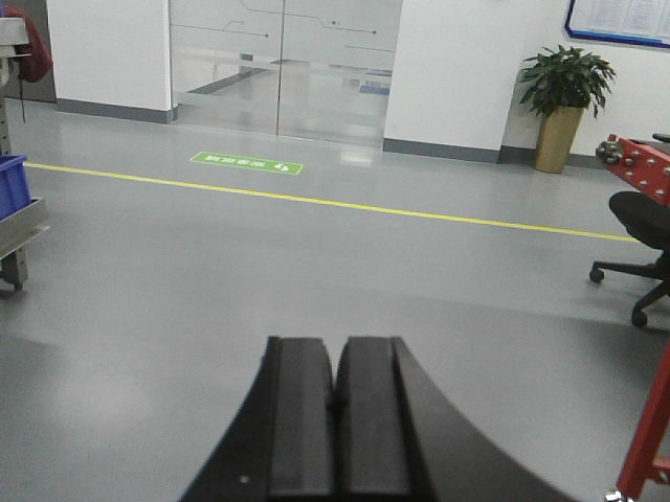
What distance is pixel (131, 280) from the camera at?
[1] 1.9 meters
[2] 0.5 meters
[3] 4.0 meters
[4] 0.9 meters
1
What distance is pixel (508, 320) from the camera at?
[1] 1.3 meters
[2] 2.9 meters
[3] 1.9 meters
3
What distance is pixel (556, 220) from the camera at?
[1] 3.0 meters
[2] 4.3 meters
1
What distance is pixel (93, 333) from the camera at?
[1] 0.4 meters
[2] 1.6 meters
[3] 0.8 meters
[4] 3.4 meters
2
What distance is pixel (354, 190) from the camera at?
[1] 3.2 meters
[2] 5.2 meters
1
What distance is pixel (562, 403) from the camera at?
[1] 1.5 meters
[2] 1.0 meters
1
